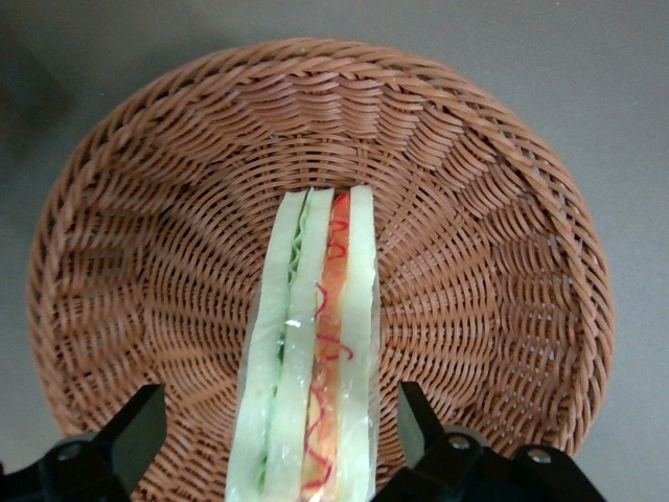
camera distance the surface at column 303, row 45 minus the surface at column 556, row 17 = -44 mm
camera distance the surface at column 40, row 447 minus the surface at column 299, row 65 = 116 mm
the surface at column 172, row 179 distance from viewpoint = 220 mm
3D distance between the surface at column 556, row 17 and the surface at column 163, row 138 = 214 mm
